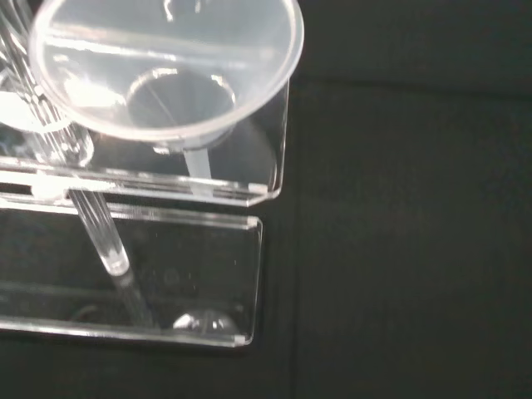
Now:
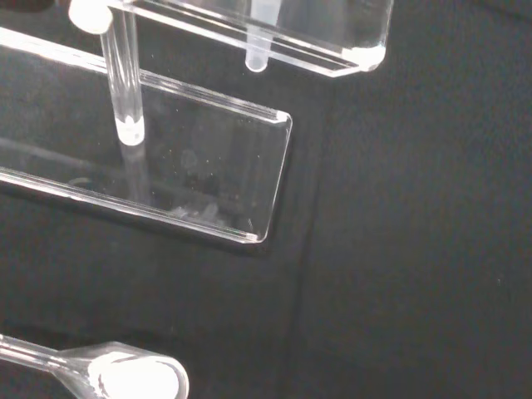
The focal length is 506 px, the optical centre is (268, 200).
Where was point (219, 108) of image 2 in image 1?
[194, 225]
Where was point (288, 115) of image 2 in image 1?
[257, 220]
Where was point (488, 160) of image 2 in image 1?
[449, 225]
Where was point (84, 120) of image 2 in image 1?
[75, 259]
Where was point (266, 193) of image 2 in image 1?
[248, 294]
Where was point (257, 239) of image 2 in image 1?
[245, 340]
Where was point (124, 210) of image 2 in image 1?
[119, 336]
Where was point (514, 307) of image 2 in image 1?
[504, 361]
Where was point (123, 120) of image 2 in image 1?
[107, 255]
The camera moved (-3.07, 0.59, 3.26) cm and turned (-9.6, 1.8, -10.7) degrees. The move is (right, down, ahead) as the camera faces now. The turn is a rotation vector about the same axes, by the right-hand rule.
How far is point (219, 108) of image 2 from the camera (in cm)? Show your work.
Match in image 1: (194, 225)
Lens distortion: small
Without the rotation = (194, 225) rotated by (9.6, -1.8, 10.7) degrees = (182, 124)
Shift in x = 182 - 219 = -37 px
Pixels from centre = 182 - 268 = -86 px
Depth = (focal length * move right - pixels from centre * move ahead) / shift = (506 * (-3.07) - (-86) * 3.26) / (-37) = (-1553.42 - (-280.36)) / (-37) = -1273.06 / (-37) = 34.4 cm
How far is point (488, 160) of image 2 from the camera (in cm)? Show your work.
Match in image 1: (449, 225)
Lens distortion: small
Without the rotation = (449, 225) rotated by (9.6, -1.8, 10.7) degrees = (432, 172)
Shift in x = 432 - 488 = -56 px
Pixels from centre = 432 - 268 = 164 px
Depth = (focal length * move right - pixels from centre * move ahead) / shift = (506 * (-3.07) - 164 * 3.26) / (-56) = (-1553.42 - 534.64) / (-56) = -2088.06 / (-56) = 37.3 cm
